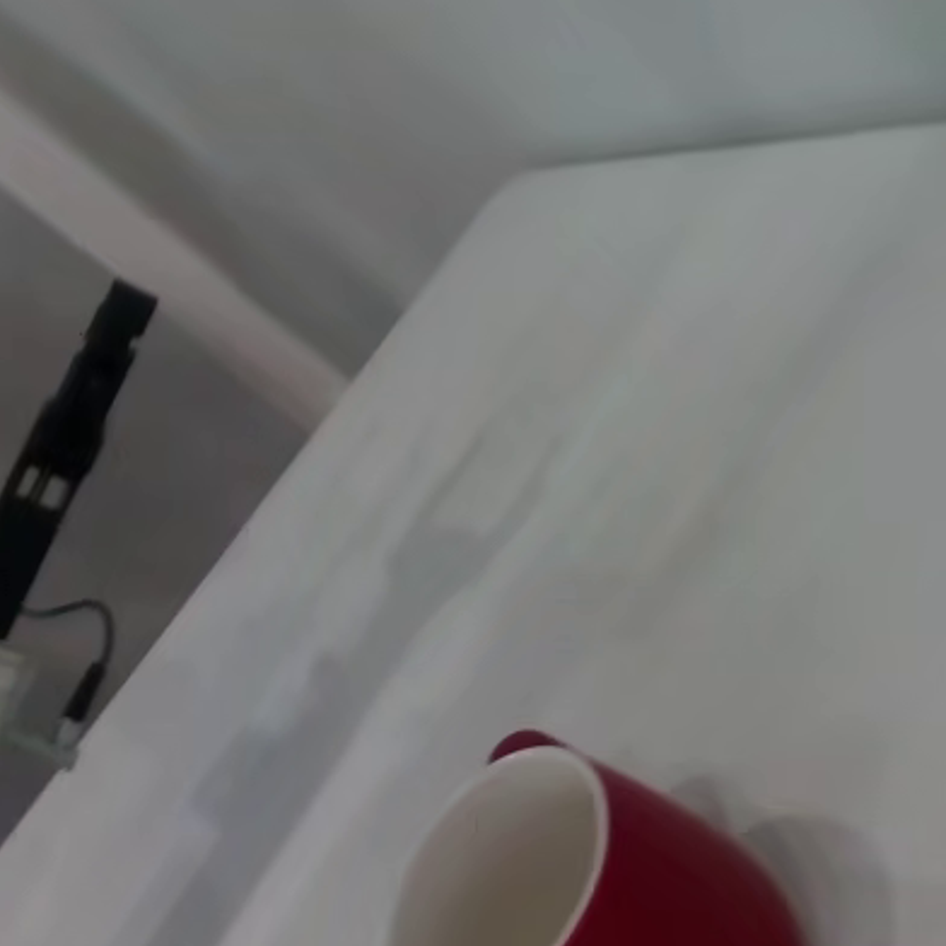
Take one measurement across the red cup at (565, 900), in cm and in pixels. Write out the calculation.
Physical size ≈ 10.2 cm
Opposite edges: (399, 900), (787, 900)
Size in pixels = 787 - 399 = 388 px
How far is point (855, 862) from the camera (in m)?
0.397
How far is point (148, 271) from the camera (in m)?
1.655
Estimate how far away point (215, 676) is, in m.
0.755
